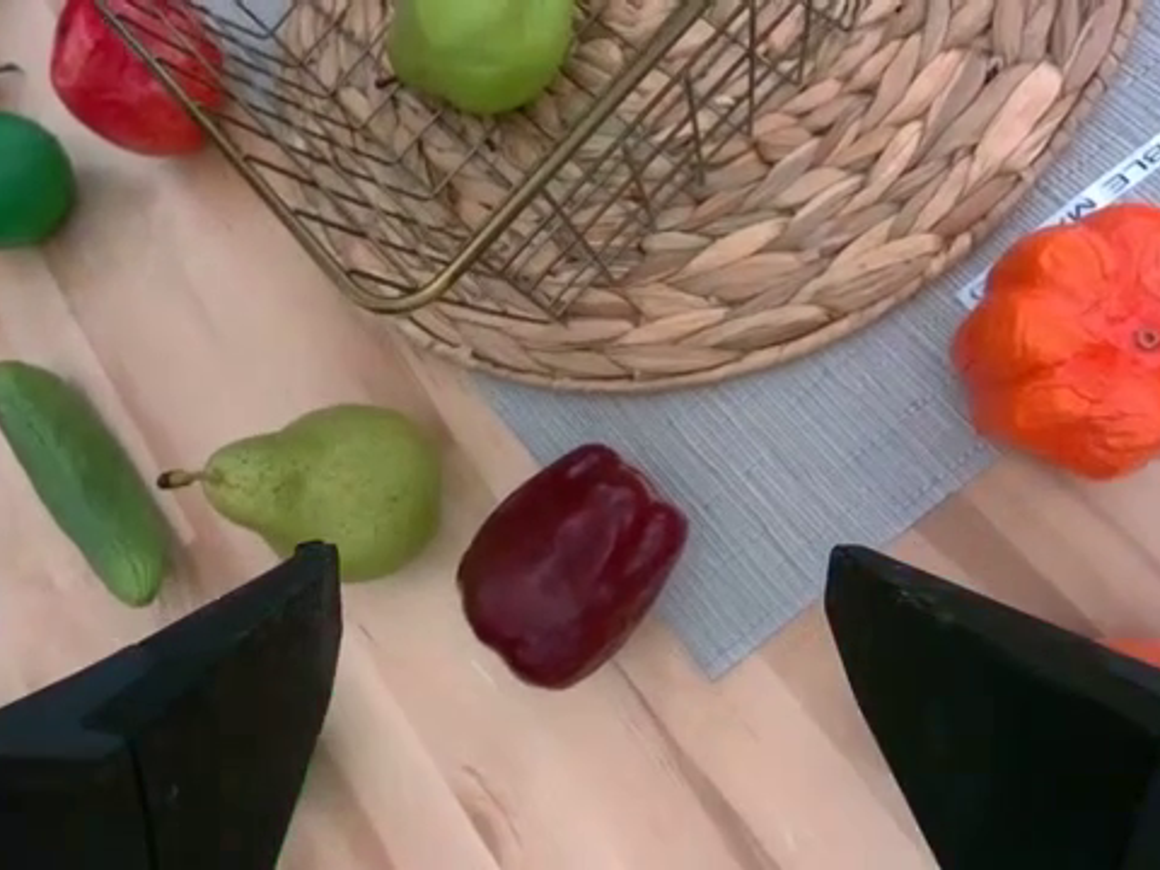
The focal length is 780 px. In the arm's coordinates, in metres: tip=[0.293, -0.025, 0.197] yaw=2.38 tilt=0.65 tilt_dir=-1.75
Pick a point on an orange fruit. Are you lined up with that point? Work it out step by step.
Orange fruit: pixel (1110, 337)
Spot straight below the gripper: (757, 575)
Gap right in the picture: about 0.105 m
Gap up in the picture: about 0.065 m
Picture right, in the arm's axes = (cos(yaw), sin(yaw)) = (cos(2.38), sin(2.38)) = (-0.724, 0.690)
Picture up, in the arm's axes = (-sin(yaw), cos(yaw)) = (-0.690, -0.724)
Move = gap right * picture right + gap up * picture up = 0.105 * (-0.724, 0.690) + 0.065 * (-0.690, -0.724) = (-0.121, 0.025) m
Goal = tip + move = (0.293, -0.025) + (-0.121, 0.025) = (0.172, 0.000) m
Distance to move = sqrt((-0.121)^2 + 0.025^2) = 0.124 m
Lined up (within 0.02 m)? 0.124 >= 0.02, so no
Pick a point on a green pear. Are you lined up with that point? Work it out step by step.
Green pear: pixel (325, 484)
Spot straight below the gripper: (757, 575)
Gap right in the picture: about -0.147 m
Gap up in the picture: about 0.034 m
Picture right, in the arm's axes = (cos(yaw), sin(yaw)) = (cos(2.38), sin(2.38)) = (-0.724, 0.690)
Picture up, in the arm's axes = (-sin(yaw), cos(yaw)) = (-0.690, -0.724)
Move = gap right * picture right + gap up * picture up = -0.147 * (-0.724, 0.690) + 0.034 * (-0.690, -0.724) = (0.083, -0.126) m
Goal = tip + move = (0.293, -0.025) + (0.083, -0.126) = (0.376, -0.151) m
Distance to move = sqrt(0.083^2 + (-0.126)^2) = 0.151 m
Lined up (within 0.02 m)? 0.151 >= 0.02, so no
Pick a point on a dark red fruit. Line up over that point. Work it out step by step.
Dark red fruit: pixel (569, 561)
Spot straight below the gripper: (757, 575)
Gap right in the picture: about -0.056 m
Gap up in the picture: about 0.005 m
Picture right, in the arm's axes = (cos(yaw), sin(yaw)) = (cos(2.38), sin(2.38)) = (-0.724, 0.690)
Picture up, in the arm's axes = (-sin(yaw), cos(yaw)) = (-0.690, -0.724)
Move = gap right * picture right + gap up * picture up = -0.056 * (-0.724, 0.690) + 0.005 * (-0.690, -0.724) = (0.037, -0.042) m
Goal = tip + move = (0.293, -0.025) + (0.037, -0.042) = (0.330, -0.067) m
Distance to move = sqrt(0.037^2 + (-0.042)^2) = 0.056 m
Lined up to begin with (within 0.02 m)? 0.056 >= 0.02, so no
